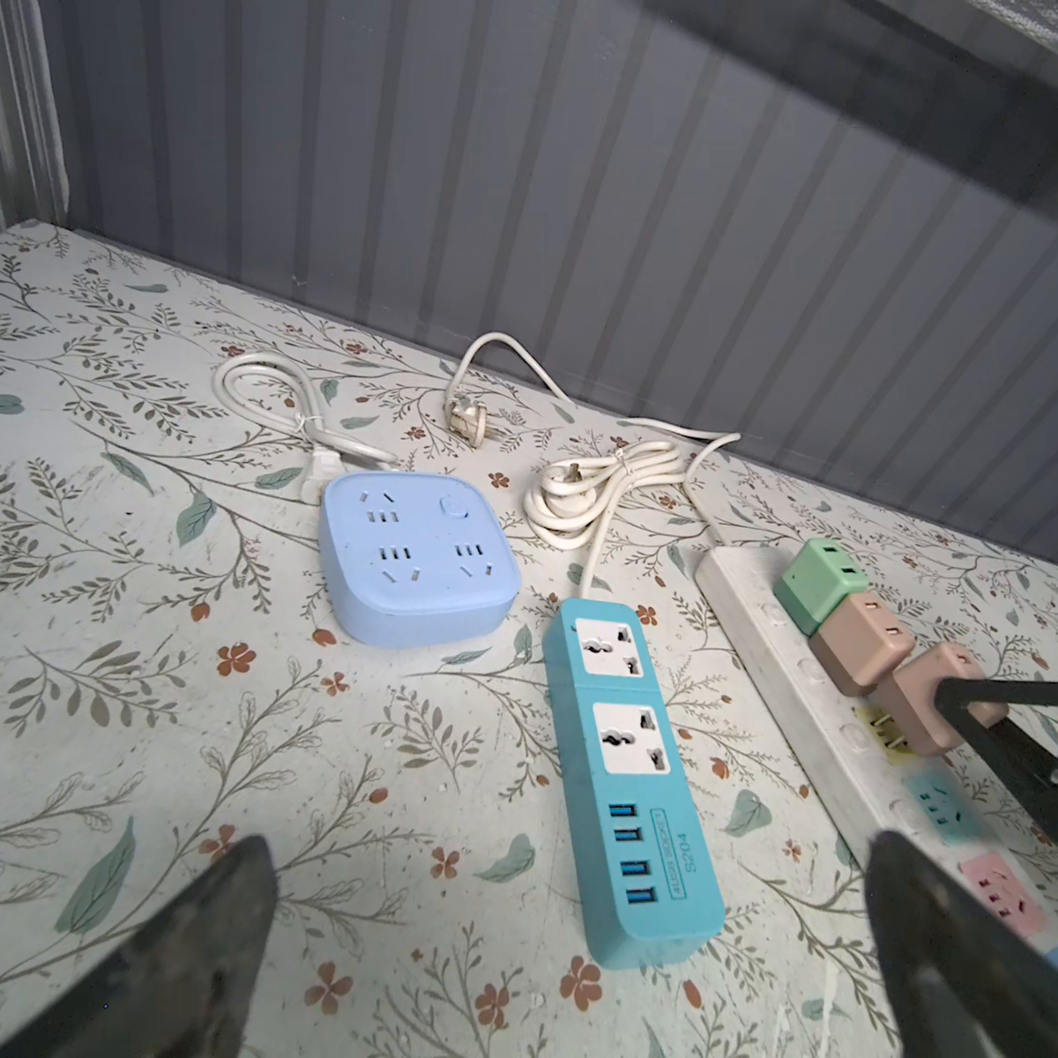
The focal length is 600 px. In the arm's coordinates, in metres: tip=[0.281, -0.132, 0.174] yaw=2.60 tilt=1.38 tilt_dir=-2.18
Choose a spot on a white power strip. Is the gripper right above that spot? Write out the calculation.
White power strip: at (756, 622)
Going straight down, the gripper lands: below the picture
Gap right in the picture ≈ 0.175 m
Gap up in the picture ≈ 0.221 m
Picture right, in the arm's axes = (cos(yaw), sin(yaw)) = (cos(2.60), sin(2.60)) = (-0.857, 0.516)
Picture up, in the arm's axes = (-sin(yaw), cos(yaw)) = (-0.516, -0.857)
Move = gap right · picture right + gap up · picture up = 0.175 · (-0.857, 0.516) + 0.221 · (-0.516, -0.857) = (-0.264, -0.099) m
New position = tip + move = (0.281, -0.132) + (-0.264, -0.099) = (0.017, -0.231) m
Distance to move = √((-0.264)² + (-0.099)²) = 0.282 m
Lined up (within 0.02 m)? 0.282 ≥ 0.02, so no
